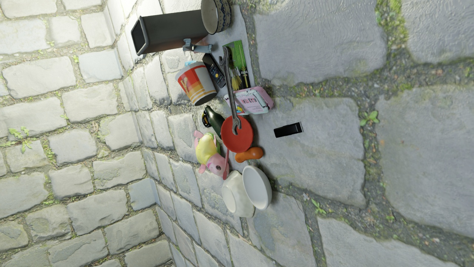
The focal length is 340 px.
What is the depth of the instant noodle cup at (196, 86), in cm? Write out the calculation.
Edge pixels: (186, 65), (210, 100)
Real size ≈ 15.3 cm
Size in the image = √((210 − 186)² + (100 − 65)²) = 42 px
Distance from the camera = focal length × real size / size in the image = 340 × 15.3 / 42 = 123.9 cm
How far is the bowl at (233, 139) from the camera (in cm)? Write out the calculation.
Edge pixels: (237, 115), (237, 153)
Real size ≈ 11.9 cm
Size in the image = 153 − 115 = 38 px
Distance from the camera = focal length × real size / size in the image = 340 × 11.9 / 38 = 106.5 cm
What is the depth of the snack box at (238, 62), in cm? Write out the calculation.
Edge pixels: (231, 41), (242, 89)
Real size ≈ 14.8 cm
Size in the image = √((242 − 231)² + (89 − 41)²) = 49 px
Distance from the camera = focal length × real size / size in the image = 340 × 14.8 / 49 = 102.7 cm
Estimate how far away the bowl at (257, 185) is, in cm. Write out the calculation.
Edge pixels: (248, 165), (266, 209)
Real size ≈ 15.1 cm
Size in the image = √((266 − 248)² + (209 − 165)²) = 48 px
Distance from the camera = focal length × real size / size in the image = 340 × 15.1 / 48 = 107.0 cm
